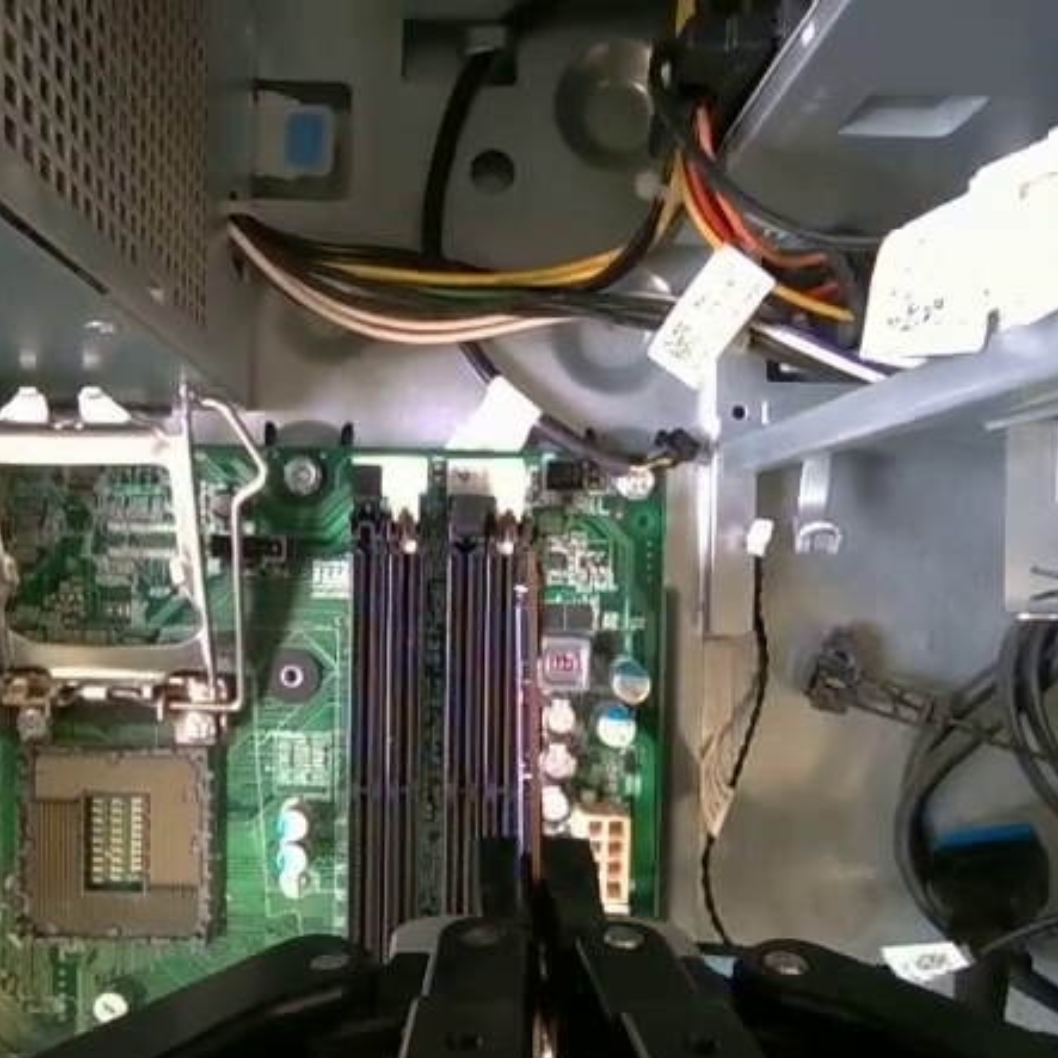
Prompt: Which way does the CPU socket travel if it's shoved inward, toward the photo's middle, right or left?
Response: right

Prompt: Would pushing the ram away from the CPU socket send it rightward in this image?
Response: yes

